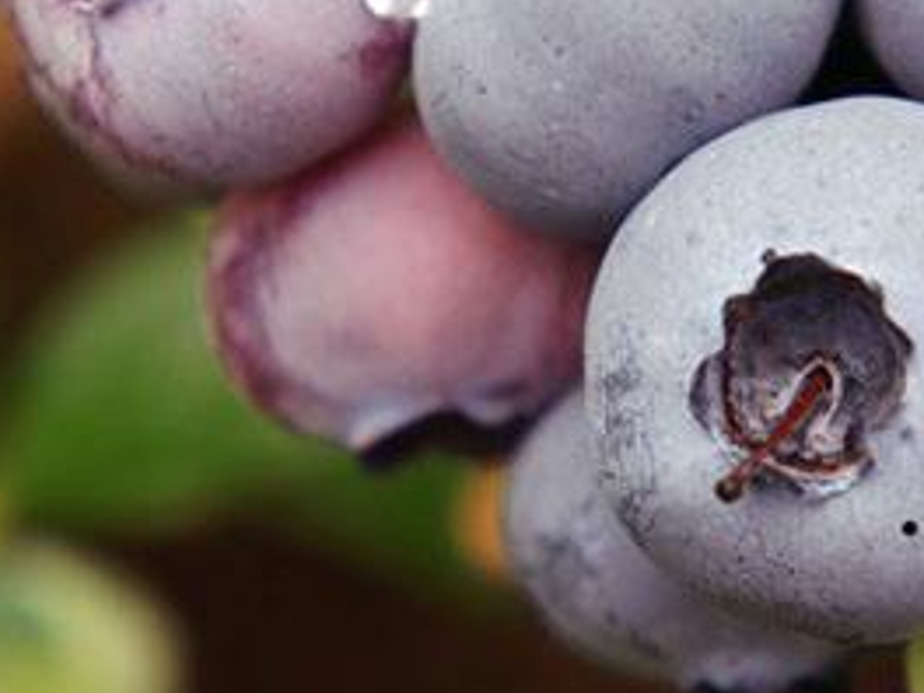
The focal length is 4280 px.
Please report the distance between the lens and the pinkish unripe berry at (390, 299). 13.8 cm.
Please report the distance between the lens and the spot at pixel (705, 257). 12.1 cm.
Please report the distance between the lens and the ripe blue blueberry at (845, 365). 12.2 cm.
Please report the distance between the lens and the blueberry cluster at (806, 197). 12.1 cm.
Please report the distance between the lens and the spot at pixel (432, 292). 13.8 cm.
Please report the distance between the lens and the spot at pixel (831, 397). 12.1 cm.
